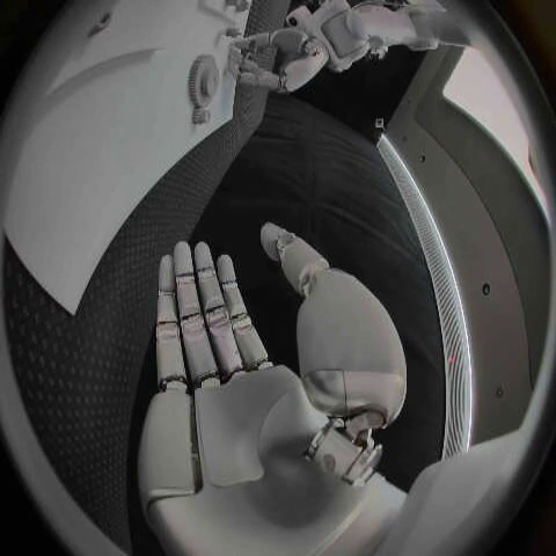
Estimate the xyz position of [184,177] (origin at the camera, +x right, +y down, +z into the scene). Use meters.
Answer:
(-0.142, -0.127, 0.202)

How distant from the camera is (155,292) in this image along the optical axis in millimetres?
197

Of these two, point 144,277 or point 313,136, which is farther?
point 313,136

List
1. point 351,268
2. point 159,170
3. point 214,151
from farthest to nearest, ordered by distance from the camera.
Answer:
point 351,268, point 214,151, point 159,170

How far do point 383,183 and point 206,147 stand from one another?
2.05 meters

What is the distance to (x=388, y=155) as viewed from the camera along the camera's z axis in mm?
1787

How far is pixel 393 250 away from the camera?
1.00 metres

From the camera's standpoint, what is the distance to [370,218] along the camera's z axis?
1074 mm

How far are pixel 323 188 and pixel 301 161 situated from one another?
289 millimetres

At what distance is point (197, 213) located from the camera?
288mm

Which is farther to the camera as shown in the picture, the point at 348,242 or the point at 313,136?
the point at 313,136

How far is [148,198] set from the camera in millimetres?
139

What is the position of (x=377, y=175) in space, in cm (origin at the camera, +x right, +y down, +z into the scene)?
(126.0, -100.6, 150.5)

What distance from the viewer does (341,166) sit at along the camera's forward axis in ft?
4.28

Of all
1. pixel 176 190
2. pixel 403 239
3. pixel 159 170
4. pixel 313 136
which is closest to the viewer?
pixel 159 170

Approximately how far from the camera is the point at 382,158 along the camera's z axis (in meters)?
1.91

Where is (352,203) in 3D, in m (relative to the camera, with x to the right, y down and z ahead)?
(0.621, -0.473, 1.089)

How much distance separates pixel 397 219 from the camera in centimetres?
123.1

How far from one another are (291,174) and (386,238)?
849 mm

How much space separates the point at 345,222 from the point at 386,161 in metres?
1.98

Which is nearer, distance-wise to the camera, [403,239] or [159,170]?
[159,170]

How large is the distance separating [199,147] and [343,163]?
1595 millimetres

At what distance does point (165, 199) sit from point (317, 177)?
1188 mm
